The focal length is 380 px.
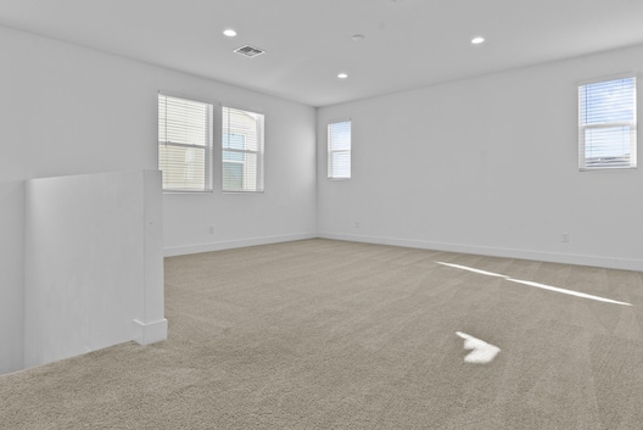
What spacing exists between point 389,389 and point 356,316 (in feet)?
3.59

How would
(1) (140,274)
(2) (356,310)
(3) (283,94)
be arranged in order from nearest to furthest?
(1) (140,274) < (2) (356,310) < (3) (283,94)

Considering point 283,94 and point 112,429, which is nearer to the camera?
point 112,429

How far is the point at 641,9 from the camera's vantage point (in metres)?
3.65

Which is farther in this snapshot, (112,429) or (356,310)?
(356,310)

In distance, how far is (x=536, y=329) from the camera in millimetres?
2610

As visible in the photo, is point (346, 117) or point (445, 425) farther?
point (346, 117)

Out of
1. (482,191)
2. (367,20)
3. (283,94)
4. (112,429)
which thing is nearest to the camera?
(112,429)

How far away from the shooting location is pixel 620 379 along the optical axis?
190cm

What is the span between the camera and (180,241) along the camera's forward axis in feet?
18.7

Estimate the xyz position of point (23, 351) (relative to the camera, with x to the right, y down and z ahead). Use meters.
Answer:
(-3.32, 1.52, 4.20)

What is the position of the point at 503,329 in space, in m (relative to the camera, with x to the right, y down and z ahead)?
(1.25, 0.79, 2.61)

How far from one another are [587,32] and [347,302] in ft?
13.2

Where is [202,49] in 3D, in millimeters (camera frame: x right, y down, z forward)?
(-1498, -2090, 4706)

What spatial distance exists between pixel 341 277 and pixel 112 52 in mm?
4074

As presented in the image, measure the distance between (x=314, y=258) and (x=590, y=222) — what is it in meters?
3.64

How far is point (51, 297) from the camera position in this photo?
3.53m

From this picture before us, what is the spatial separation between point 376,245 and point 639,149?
12.8 feet

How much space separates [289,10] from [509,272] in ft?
12.5

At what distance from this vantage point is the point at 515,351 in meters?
2.24

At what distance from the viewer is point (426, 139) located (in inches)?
250

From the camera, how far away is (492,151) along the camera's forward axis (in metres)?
5.63

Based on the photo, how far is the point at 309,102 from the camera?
7521 millimetres
